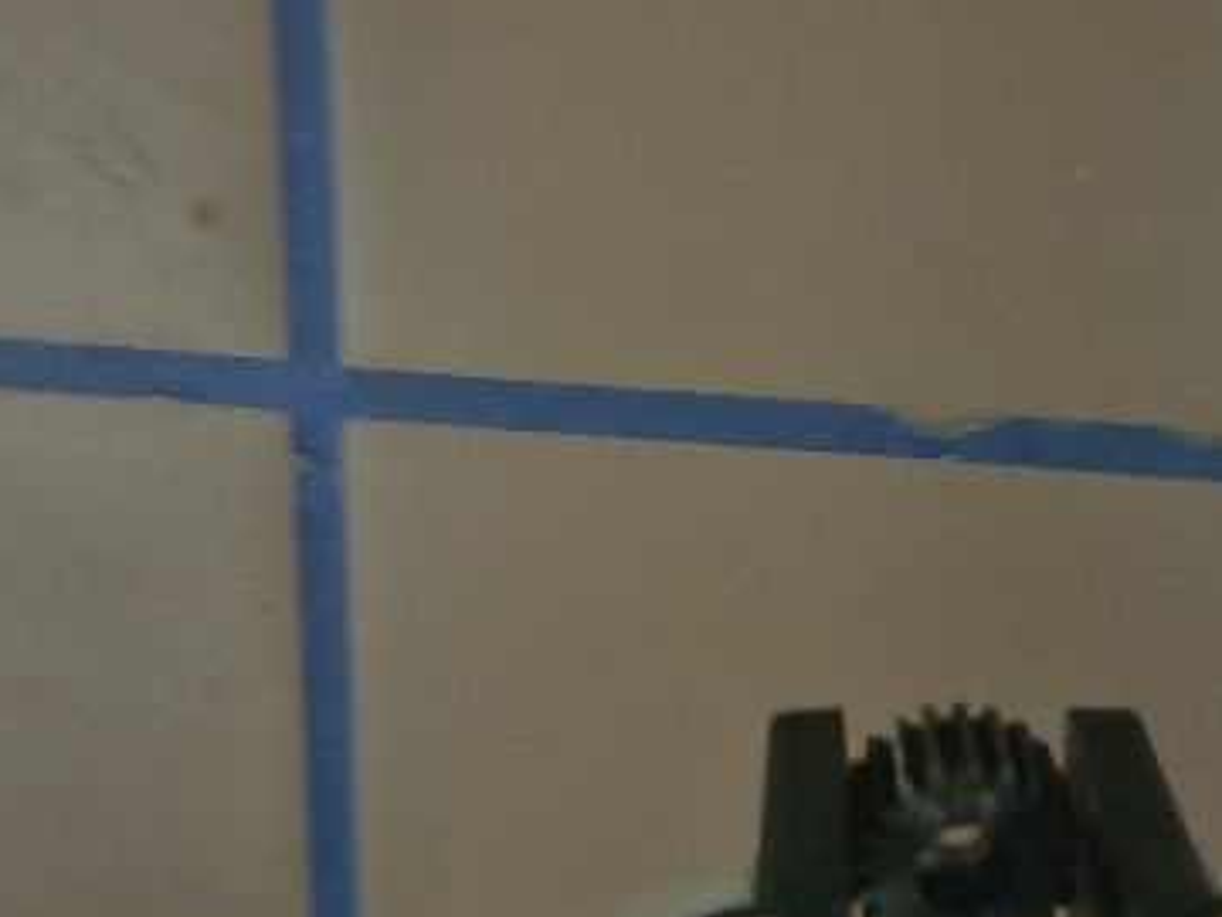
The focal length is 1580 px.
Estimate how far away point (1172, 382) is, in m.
0.284
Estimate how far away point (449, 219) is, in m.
0.281
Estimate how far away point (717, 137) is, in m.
0.275
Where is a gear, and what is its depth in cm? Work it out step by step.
Location: (962, 803)
Endpoints: (865, 837), (1072, 832)
Span in pixels = sqrt((1072 - 865)^2 + (837 - 832)^2) = 207 px
Physical span ≈ 1.7 cm
Depth = focal length * physical span / span in pixels = 1580 * 1.7 / 207 = 13.0 cm
